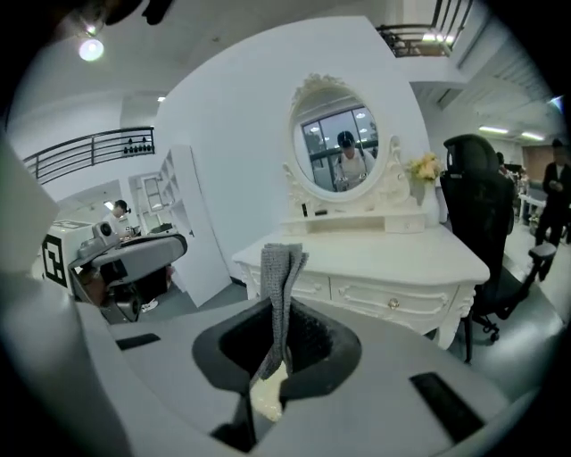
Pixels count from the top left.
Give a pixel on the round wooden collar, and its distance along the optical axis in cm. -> Not visible
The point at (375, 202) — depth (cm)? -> 57.1 cm
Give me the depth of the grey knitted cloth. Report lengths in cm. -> 10.0 cm
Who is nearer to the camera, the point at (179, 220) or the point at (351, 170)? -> The point at (351, 170)
